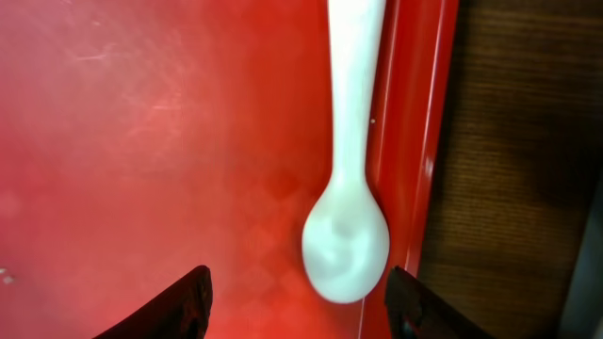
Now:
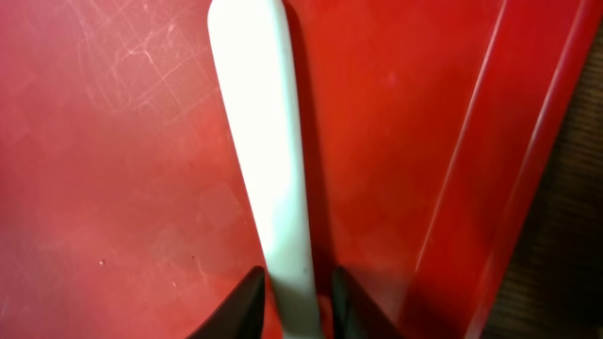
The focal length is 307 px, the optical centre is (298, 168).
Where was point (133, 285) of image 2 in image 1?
out of view
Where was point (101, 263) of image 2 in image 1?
out of view
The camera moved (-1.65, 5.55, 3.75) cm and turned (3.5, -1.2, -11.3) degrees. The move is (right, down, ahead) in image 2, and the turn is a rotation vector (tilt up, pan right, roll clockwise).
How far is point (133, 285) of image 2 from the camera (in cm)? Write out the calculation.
Same point in image 1: out of view, so can't triangulate
Depth ≈ 11.0 cm
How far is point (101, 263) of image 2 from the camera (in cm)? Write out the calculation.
Same point in image 1: out of view, so can't triangulate
Depth ≈ 11.0 cm
